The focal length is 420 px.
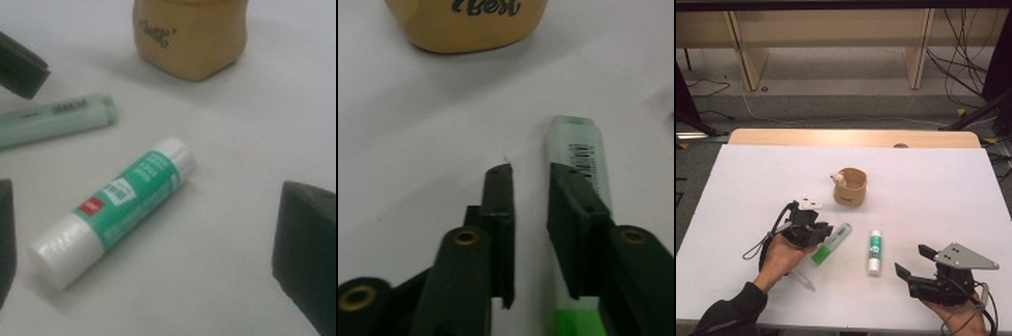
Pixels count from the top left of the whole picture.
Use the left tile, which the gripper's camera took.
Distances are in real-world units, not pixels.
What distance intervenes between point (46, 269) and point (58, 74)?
0.19 m

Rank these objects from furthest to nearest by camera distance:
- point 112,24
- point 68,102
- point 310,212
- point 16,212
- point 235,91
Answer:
point 112,24
point 235,91
point 68,102
point 16,212
point 310,212

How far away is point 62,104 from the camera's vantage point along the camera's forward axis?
0.889 feet

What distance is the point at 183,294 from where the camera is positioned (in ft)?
0.62

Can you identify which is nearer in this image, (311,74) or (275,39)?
(311,74)

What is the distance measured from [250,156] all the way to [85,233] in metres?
0.12

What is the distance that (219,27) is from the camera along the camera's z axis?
285 mm

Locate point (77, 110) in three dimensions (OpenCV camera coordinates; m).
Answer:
(-0.060, -0.038, 0.269)

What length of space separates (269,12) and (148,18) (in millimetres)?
139

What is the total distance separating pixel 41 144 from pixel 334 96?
19.5 cm

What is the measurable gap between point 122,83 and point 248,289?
0.18 m

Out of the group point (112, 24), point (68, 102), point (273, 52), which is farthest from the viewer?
point (112, 24)

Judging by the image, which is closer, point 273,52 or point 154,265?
point 154,265

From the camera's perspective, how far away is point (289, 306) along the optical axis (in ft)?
0.61

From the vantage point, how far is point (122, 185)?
7.94 inches

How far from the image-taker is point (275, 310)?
0.18 m

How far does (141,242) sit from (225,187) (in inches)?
2.31

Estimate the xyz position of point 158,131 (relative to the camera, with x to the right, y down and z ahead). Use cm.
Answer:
(-0.7, -2.3, 27.1)

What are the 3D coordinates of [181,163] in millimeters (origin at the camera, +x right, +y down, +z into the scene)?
(6, -2, 219)

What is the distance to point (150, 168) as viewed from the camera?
0.21 meters

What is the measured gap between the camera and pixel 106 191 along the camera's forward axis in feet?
0.65

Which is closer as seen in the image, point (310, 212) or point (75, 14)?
point (310, 212)

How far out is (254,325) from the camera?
0.18m
